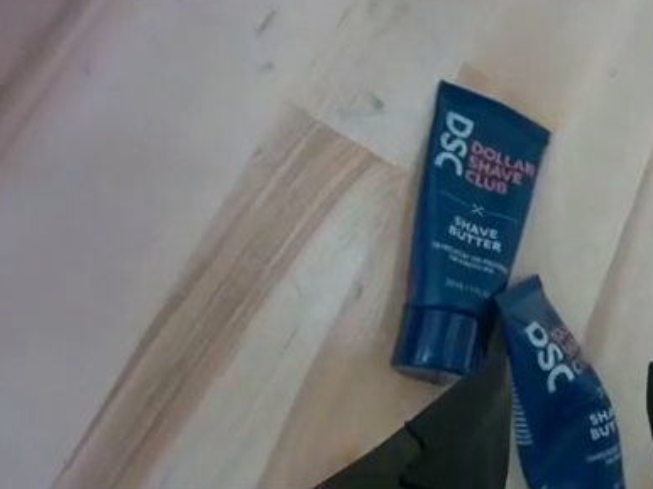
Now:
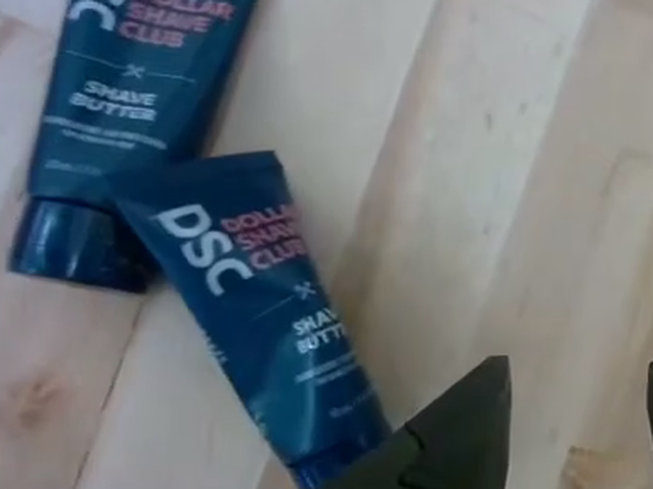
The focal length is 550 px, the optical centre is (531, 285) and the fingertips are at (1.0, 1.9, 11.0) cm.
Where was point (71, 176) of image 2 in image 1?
[465, 294]
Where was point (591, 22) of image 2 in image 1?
out of view
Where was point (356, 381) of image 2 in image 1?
[619, 463]
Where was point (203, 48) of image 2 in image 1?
[520, 196]
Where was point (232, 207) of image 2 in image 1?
[552, 323]
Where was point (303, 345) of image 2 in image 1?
[596, 433]
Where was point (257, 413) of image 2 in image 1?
[544, 485]
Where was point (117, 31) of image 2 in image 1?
[464, 177]
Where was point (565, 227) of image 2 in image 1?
out of view
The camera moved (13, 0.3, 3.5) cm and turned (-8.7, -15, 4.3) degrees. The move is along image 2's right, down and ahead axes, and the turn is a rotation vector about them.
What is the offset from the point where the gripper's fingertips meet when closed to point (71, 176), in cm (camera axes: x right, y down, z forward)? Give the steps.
In image 1: (465, 294)
Lens distortion: small
Corrected for the turn = (465, 294) rotated by (8.7, 15, -4.3) degrees = (608, 209)
Shift in x = 608 - 71 = 537 px
Pixels from centre = 608 - 531 = 77 px
Depth = (focal length × move right - pixels from centre × move ahead) / shift = (550 × 13 - 77 × 3.5) / 537 = (7150 - 269.5) / 537 = 6880.5 / 537 = 12.8 cm
Right of the camera ≈ -10.9 cm
Down from the camera ≈ -2.6 cm
From the fingertips = (right, down, depth) - fingertips = (-10.9, -2.6, 12.8) - (1.0, 1.9, 11.0) = (-11.9, -4.5, 1.8) cm
Between the fingers? no
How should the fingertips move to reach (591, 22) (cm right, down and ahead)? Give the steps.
In image 1: out of view, so can't triangulate
Depth ≈ 17.9 cm
Right of the camera = (x - centre x) × depth / focal length = (591 - 531) × 17.9 / 550 = 2.0 cm
Down from the camera = (y - centre y) × depth / focal length = (22 - 285) × 17.9 / 550 = -8.6 cm
From the fingertips = (right, down, depth) - fingertips = (2.0, -8.6, 17.9) - (1.0, 1.9, 11.0) = (1.0, -10.5, 6.9) cm
Between the fingers? no
